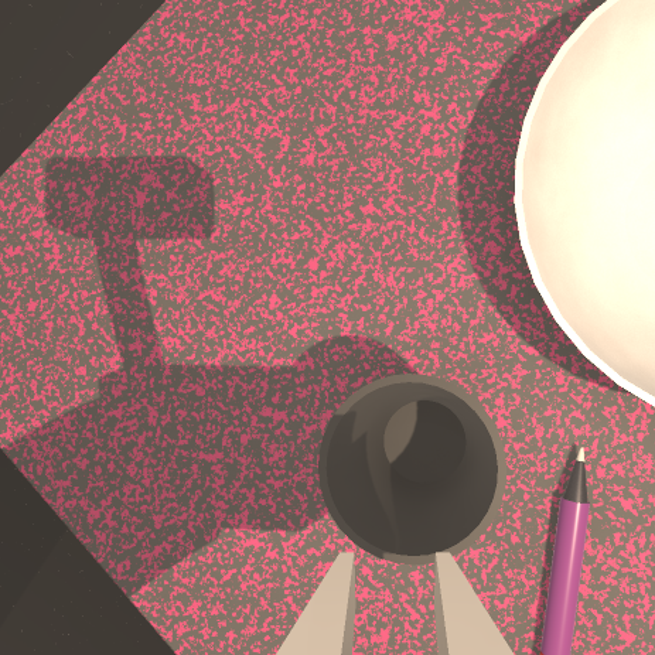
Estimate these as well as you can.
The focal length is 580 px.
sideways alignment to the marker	Right 7.8 centimetres.
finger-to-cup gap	14.9 centimetres.
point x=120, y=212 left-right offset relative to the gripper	Left 14.9 centimetres.
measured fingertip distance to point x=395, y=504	11.1 centimetres.
